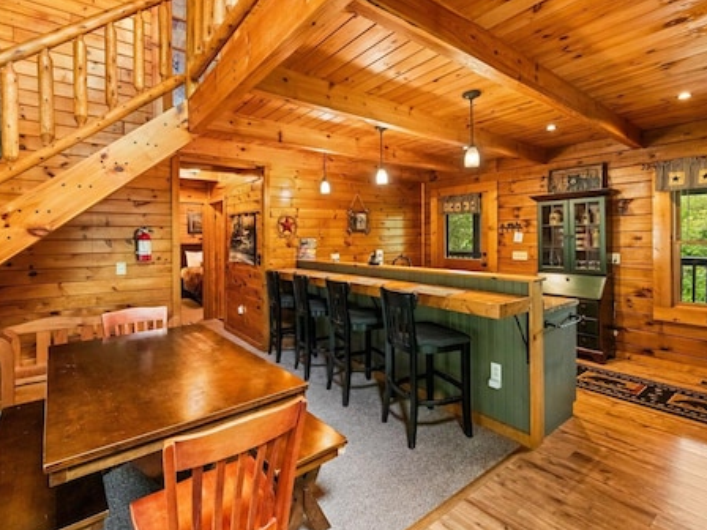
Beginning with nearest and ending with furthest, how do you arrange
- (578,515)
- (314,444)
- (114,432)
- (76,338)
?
(114,432) < (314,444) < (578,515) < (76,338)

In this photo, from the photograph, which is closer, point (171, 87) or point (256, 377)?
point (256, 377)

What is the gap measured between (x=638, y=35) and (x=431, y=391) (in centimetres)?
265

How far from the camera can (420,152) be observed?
5384 mm

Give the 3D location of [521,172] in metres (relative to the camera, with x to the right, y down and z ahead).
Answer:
(2.36, -1.32, 5.49)

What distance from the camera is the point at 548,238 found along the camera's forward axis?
5.06 metres

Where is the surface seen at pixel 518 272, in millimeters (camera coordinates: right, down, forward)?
(2319, 79, 5594)

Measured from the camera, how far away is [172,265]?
12.8 feet

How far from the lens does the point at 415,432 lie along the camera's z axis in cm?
271

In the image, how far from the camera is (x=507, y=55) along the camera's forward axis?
7.79 ft

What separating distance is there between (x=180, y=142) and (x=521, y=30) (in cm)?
241

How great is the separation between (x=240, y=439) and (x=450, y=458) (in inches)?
76.0

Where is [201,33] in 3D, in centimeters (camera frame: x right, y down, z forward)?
(-107, -163, 258)

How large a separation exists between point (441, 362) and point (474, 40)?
7.87 feet

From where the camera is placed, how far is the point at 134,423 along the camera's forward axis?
145 centimetres

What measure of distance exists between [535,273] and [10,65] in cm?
559

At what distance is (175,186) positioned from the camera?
12.6 feet

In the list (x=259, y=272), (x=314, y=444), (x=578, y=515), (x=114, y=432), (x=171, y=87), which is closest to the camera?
(x=114, y=432)

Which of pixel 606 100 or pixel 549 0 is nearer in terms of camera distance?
pixel 549 0

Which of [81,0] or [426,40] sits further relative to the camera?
[81,0]

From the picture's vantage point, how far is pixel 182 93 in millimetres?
4056

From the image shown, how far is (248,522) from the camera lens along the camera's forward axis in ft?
4.15

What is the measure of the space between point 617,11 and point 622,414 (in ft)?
9.45
